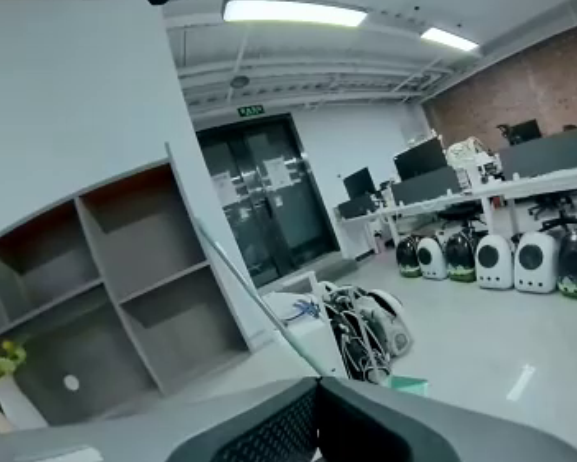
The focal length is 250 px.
what depth is the surface at (92, 222) at
No need to be exact.
Approx. 2 ft.
What is the distance between the camera and the surface at (418, 117)? No need to be exact.
Approx. 16 ft.
In terms of depth, which comes first from the camera: the surface at (426, 94) or the surface at (367, 36)?
The surface at (367, 36).
How far into the scene is the surface at (424, 377), counting from the camera? No need to be exact.
Approx. 3 ft.
Is the distance from the camera to the surface at (194, 331) smaller than the distance from the camera to the surface at (403, 300)? True or false?
True.
